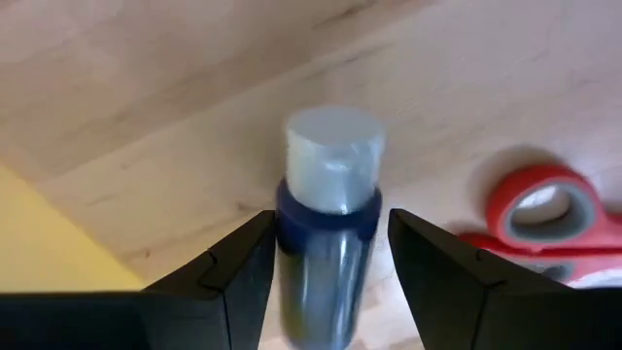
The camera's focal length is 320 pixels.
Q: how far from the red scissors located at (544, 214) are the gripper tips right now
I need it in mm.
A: roughly 96 millimetres
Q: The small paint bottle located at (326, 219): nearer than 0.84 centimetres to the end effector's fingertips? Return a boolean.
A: false
